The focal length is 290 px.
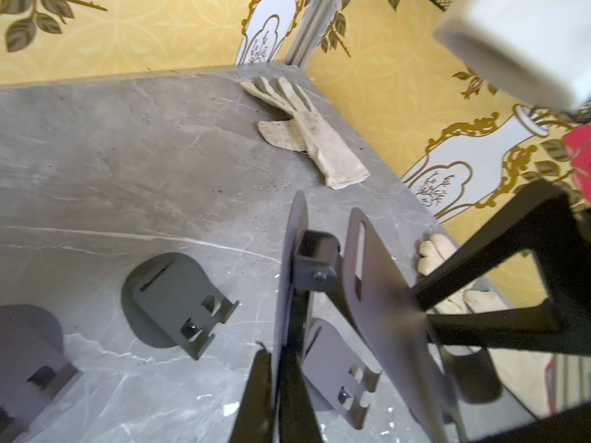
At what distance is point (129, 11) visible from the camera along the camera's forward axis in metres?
0.350

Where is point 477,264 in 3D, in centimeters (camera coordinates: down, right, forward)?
(1.6, 7.3, 12.8)

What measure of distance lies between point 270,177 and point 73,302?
0.275 metres

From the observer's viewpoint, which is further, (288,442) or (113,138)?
(113,138)

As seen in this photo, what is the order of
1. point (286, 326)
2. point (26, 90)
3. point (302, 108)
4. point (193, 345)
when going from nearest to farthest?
point (286, 326) → point (193, 345) → point (26, 90) → point (302, 108)

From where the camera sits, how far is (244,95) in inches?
19.67

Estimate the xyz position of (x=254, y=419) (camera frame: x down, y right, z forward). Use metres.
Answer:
(0.042, -0.010, 0.068)

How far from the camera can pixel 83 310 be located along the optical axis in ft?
0.771

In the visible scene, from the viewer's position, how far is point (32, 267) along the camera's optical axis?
229mm

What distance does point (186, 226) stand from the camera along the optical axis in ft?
1.050

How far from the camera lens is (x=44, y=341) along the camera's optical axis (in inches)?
7.89

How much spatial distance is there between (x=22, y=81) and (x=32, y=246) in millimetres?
228

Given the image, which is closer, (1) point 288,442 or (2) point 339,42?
(1) point 288,442

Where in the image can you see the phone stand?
(314,255)

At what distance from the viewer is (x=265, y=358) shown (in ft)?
0.296

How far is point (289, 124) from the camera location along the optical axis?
1.590 ft

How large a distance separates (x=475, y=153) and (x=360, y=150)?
20.4 centimetres

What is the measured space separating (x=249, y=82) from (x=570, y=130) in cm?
51.5
